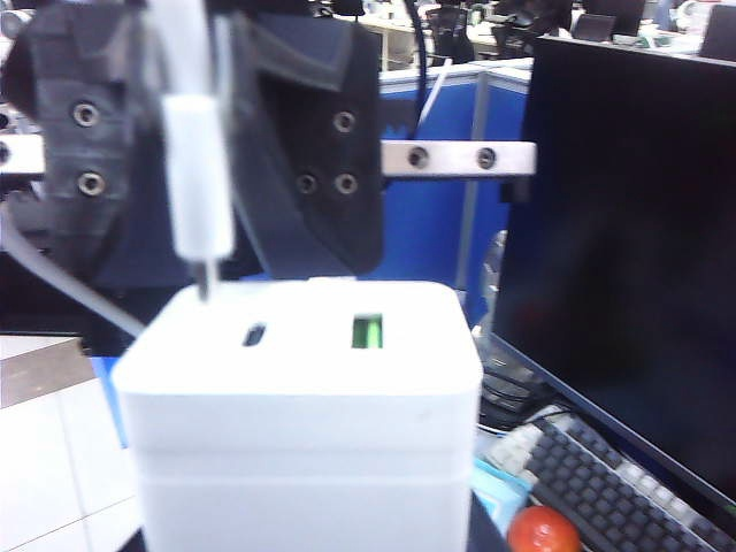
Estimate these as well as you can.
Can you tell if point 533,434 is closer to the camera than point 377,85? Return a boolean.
False
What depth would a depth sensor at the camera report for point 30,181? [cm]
About 14.5 cm.
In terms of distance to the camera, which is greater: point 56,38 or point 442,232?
Point 442,232.
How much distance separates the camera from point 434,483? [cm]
About 7.5 cm.
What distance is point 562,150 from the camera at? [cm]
About 50.4 cm.
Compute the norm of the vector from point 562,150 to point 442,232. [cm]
About 40.9 cm.
